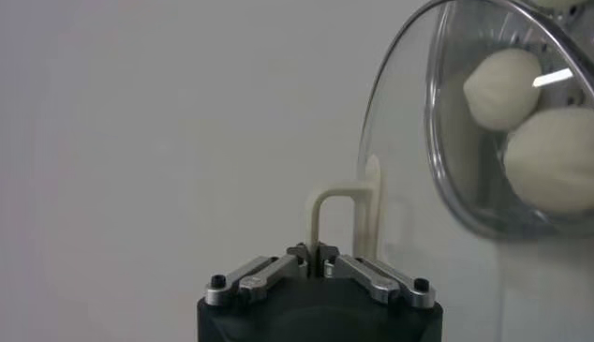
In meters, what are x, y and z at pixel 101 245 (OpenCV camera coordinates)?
(-0.376, 0.142, 0.589)

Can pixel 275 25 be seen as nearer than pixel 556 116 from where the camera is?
No

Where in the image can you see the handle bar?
(343,189)

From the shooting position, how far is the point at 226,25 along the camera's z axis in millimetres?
540

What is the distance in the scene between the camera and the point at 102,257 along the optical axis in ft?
1.942

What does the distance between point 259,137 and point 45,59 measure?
1.366 ft

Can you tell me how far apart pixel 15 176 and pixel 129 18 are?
371 mm

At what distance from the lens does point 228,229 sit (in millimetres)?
577

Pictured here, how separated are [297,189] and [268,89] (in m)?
0.189

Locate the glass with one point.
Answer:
[408, 167]

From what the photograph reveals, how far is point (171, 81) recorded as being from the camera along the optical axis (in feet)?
1.820

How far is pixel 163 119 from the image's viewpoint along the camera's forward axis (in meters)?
0.563

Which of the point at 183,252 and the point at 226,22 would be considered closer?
the point at 226,22

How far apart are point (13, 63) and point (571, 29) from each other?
82.1cm

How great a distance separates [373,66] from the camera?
530 millimetres

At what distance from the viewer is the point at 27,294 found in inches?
23.70

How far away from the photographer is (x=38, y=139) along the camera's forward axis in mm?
579

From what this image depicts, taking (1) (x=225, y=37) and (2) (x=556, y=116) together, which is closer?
(2) (x=556, y=116)

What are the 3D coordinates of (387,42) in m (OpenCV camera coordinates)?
(0.153, -0.217, 0.519)
